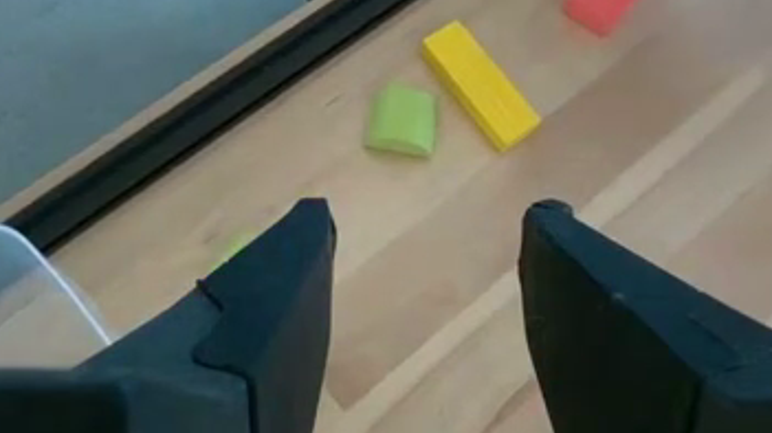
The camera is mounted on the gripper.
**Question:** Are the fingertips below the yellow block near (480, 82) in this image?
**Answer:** Yes.

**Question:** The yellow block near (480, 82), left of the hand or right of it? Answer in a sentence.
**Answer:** Aligning the TCP with the yellow block near (480, 82) requires a shift to the right.

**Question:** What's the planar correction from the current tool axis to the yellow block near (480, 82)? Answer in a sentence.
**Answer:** Aligning the claw with the yellow block near (480, 82) in gripper coordinates takes 0.053 metres right and 0.056 metres down.

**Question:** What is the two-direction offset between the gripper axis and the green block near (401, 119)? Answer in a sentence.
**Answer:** The in-plane displacement from the gripper axis to the green block near (401, 119) amounts to 0.011 metres right and 0.071 metres down.

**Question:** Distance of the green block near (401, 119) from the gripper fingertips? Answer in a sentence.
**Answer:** Measured from the fingertips, the green block near (401, 119) is 0.255 metres away.

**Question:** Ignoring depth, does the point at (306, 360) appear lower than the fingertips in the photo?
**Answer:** Yes.

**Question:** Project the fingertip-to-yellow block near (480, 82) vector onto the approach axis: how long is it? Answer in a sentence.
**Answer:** Ignoring sideways offset, the yellow block near (480, 82) is ahead of the fingertips along the gripper's axis by 0.262 metres.

